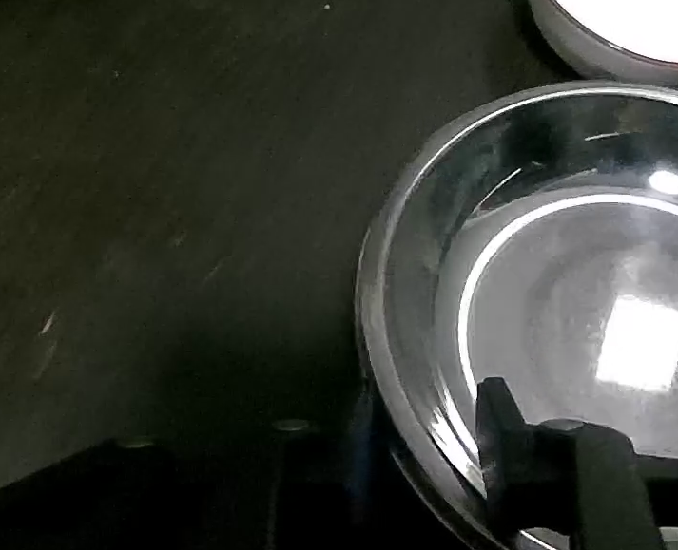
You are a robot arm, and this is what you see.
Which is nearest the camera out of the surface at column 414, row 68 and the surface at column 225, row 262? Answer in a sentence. The surface at column 225, row 262 sits closer.
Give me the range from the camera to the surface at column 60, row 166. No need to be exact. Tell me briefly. Roughly 23 cm.
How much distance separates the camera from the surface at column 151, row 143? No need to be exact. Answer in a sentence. The surface at column 151, row 143 sits about 24 cm away.
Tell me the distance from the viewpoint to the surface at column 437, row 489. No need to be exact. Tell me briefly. About 14 cm.
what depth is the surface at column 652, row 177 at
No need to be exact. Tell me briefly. Around 22 cm.
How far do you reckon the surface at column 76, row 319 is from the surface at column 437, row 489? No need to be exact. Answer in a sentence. It's about 12 cm.
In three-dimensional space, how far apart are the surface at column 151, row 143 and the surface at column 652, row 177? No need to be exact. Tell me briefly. Approximately 17 cm.
